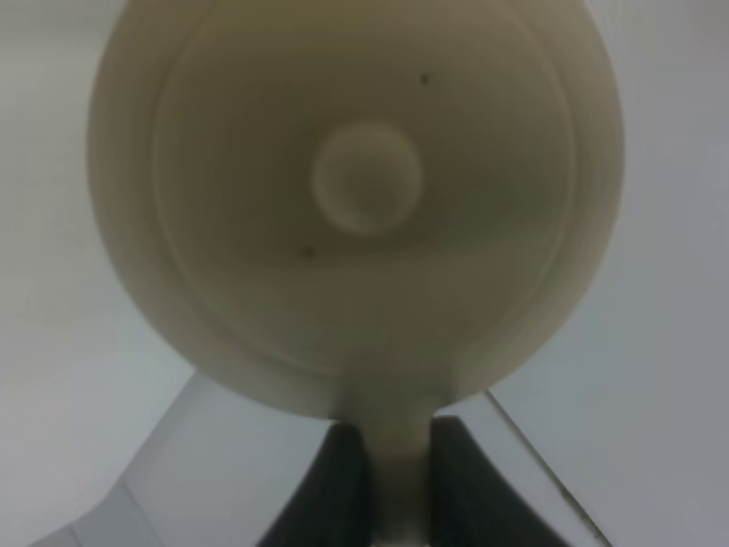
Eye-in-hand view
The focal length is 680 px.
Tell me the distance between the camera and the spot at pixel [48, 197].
~9.0 inches.
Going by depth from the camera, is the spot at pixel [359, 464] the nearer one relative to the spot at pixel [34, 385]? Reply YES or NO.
YES.
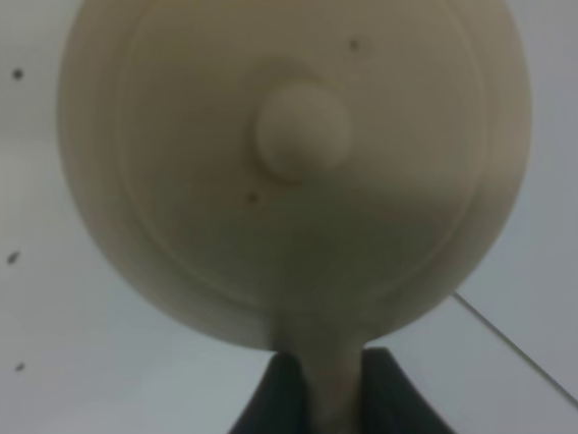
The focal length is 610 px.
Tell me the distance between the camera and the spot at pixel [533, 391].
~12.6 inches.
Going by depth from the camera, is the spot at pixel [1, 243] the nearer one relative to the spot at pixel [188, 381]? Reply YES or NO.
YES.
